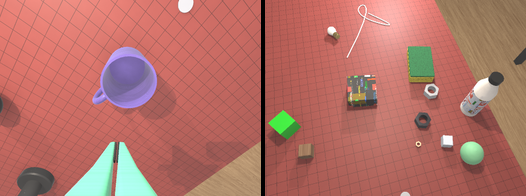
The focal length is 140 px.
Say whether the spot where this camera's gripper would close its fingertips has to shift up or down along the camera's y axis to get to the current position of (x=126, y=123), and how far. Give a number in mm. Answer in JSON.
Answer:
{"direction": "down", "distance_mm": 23}

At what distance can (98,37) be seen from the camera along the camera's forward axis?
0.253 m

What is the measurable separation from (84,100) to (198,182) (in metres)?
0.425

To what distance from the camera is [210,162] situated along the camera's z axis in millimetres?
402

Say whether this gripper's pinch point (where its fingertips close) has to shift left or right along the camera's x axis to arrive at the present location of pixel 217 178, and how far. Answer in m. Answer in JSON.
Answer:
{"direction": "right", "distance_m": 1.169}

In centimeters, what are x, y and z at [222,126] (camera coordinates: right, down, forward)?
(23.1, 7.2, 35.0)

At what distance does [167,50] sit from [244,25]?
0.475 feet

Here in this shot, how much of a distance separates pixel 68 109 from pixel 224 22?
0.352 meters

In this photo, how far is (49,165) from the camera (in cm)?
37.9

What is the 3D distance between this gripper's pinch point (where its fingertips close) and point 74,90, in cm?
21.1

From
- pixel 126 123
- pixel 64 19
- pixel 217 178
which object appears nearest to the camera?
pixel 64 19

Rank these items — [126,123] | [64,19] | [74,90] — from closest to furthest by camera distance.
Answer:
[64,19]
[74,90]
[126,123]

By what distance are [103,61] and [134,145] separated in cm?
22.2

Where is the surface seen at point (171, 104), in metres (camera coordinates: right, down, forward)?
(0.093, 0.015, 0.317)

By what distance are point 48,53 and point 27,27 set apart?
0.165ft

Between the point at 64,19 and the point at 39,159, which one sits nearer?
the point at 64,19

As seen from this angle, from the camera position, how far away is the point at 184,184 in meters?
0.439

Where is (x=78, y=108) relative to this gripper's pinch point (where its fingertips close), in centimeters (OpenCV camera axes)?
(-10.4, -1.4, 19.3)

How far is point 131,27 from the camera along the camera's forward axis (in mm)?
248

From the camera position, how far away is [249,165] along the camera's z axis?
70.55 inches

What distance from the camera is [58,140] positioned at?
0.345 m

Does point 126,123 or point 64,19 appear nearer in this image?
point 64,19

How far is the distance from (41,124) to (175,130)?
1.050 feet

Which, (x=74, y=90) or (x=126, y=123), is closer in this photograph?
(x=74, y=90)

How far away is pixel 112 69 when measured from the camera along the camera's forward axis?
0.898ft

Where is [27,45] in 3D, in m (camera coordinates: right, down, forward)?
(-0.187, -0.095, 0.253)

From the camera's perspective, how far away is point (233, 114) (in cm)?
33.6
